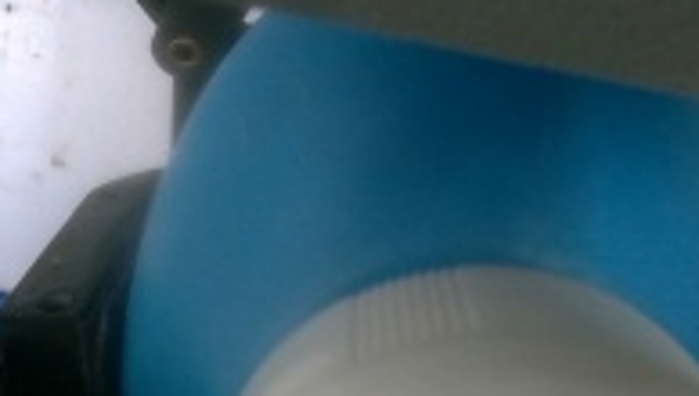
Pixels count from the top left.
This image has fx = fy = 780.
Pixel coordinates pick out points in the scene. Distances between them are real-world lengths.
(1) Based on this photo, what's the distance between the point at [228, 138] and the point at [153, 300]?
Solution: About 0.7 in.
(2) The point at [628, 286] closer than 1 in to the lens?
Solution: No.
(3) The point at [153, 300] is how far from the camera?
Solution: Approximately 3.0 in.
(4) Say whether the point at [387, 289] is located less than 1.1 in from the camera that shot this.
Solution: No.
(5) How far away does the point at [578, 289] sit from the point where this was shot?
Solution: That's 2.5 in.
